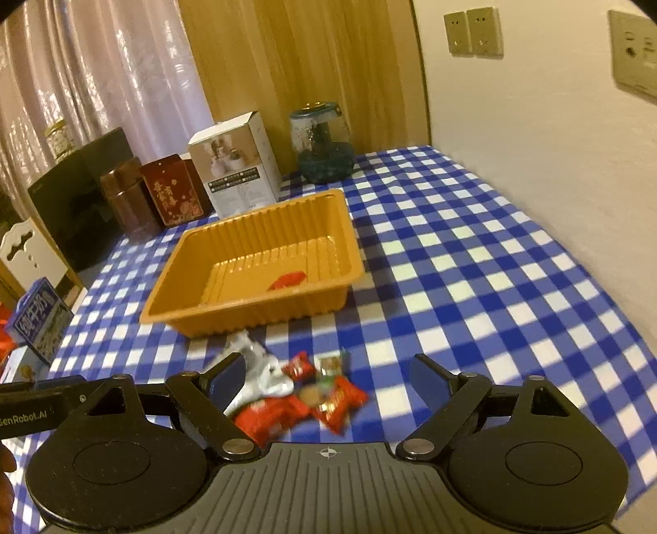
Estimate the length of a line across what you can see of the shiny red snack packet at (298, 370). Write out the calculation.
True size ≈ 2.4 cm
Edges: (291, 378), (309, 361)
Apparent size = sqrt((309 - 291)^2 + (378 - 361)^2) = 25 px
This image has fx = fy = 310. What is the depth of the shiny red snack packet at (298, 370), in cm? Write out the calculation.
Distance = focal length * true size / apparent size = 310 * 2.4 / 25 = 29.8 cm
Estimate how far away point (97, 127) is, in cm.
112.1
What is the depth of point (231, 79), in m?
0.543
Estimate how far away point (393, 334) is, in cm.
31.5
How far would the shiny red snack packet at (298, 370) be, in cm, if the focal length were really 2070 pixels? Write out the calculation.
Distance = focal length * true size / apparent size = 2070 * 2.4 / 25 = 198.7 cm
